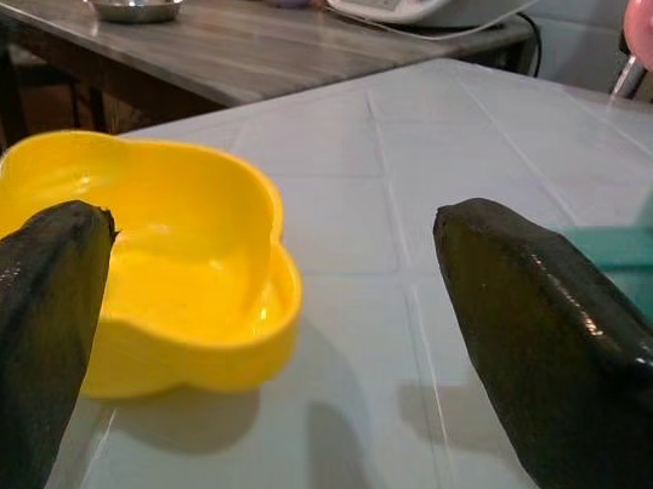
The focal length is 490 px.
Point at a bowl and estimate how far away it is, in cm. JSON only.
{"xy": [152, 6], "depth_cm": 76.3}
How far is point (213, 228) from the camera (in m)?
0.222
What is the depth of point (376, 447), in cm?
15.7
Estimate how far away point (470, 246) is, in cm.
8.7
